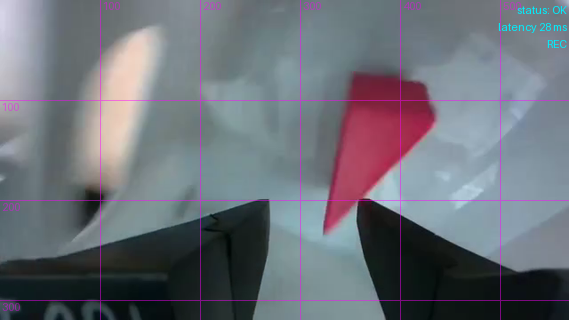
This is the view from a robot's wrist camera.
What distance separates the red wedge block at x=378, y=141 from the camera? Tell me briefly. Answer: It's roughly 0.10 m from the lens.
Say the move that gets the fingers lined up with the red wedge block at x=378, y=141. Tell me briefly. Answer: About 0.02 m right and 0.03 m up.
